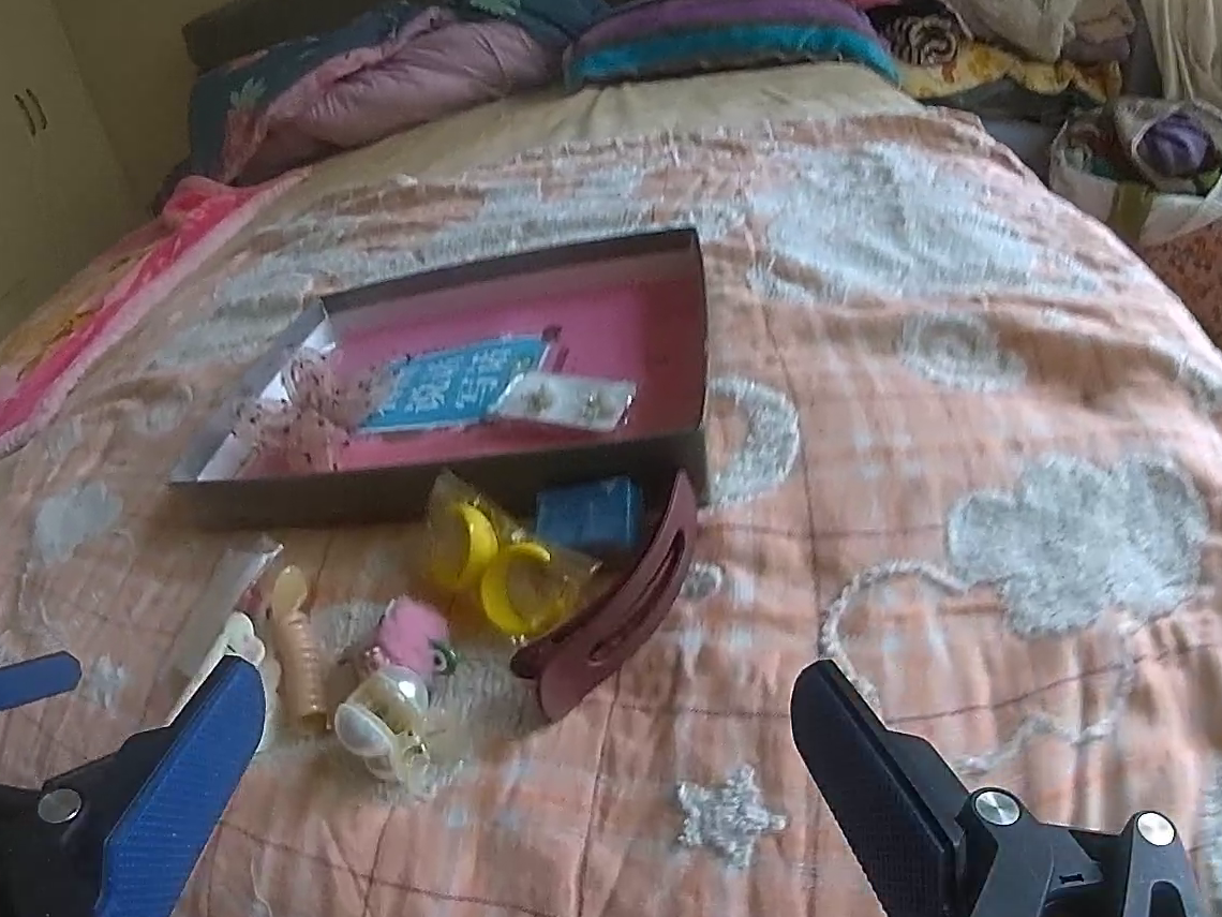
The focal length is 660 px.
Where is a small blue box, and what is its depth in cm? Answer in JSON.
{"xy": [595, 519], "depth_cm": 25.8}
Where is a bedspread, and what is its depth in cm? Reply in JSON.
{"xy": [994, 481], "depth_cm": 23.5}
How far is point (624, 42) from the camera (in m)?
1.023
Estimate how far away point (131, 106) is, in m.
2.151
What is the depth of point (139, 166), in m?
2.360
